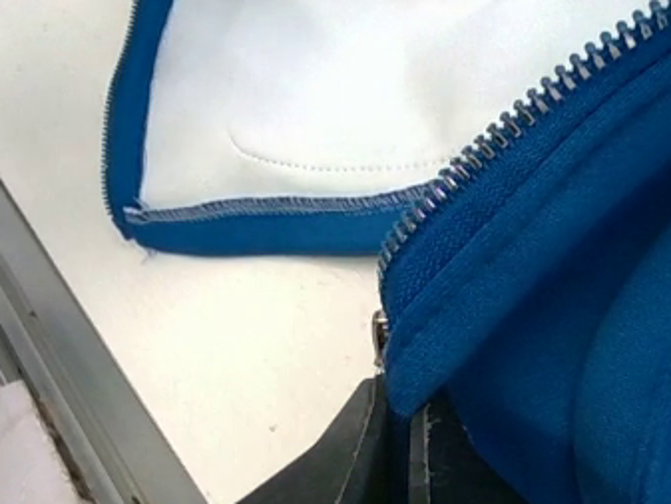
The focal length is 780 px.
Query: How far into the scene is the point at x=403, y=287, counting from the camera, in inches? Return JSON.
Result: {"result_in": 4.7}
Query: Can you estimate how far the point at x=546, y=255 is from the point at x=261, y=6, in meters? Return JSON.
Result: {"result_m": 0.298}
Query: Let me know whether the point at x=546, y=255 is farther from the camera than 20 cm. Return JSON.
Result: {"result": false}
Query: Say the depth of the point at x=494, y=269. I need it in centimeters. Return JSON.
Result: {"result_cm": 11.4}
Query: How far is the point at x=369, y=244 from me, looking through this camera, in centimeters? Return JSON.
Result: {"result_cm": 29.8}
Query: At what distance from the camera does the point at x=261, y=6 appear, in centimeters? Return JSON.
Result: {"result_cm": 38.3}
